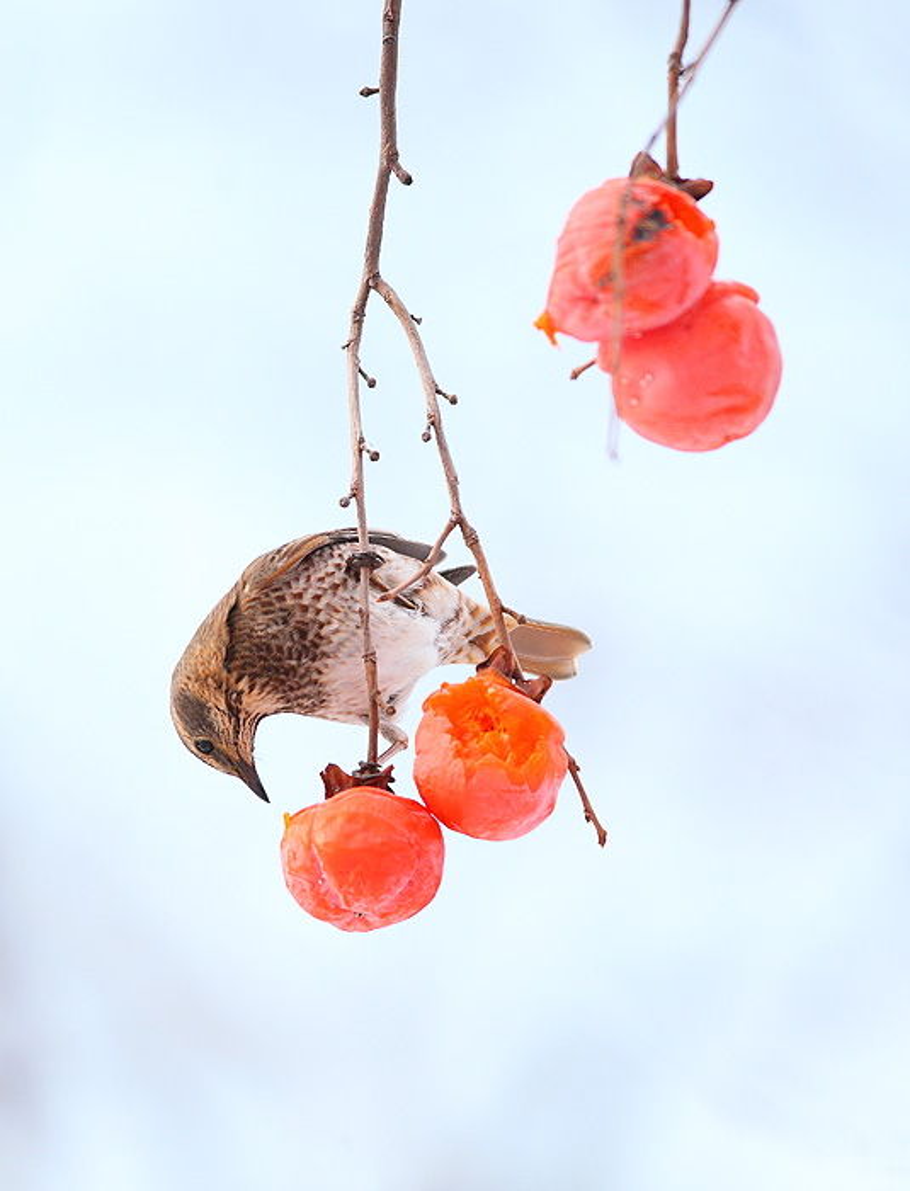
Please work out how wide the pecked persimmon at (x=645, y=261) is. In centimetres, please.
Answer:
about 7.4 cm
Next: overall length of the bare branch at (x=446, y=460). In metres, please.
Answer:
about 0.188 m
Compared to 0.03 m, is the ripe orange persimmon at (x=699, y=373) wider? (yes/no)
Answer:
yes
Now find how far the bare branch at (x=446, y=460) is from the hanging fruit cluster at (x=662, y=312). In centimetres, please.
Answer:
about 12.6 cm
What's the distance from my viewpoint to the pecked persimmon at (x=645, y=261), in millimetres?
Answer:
about 678 mm
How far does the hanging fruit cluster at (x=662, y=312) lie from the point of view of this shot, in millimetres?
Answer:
about 689 mm
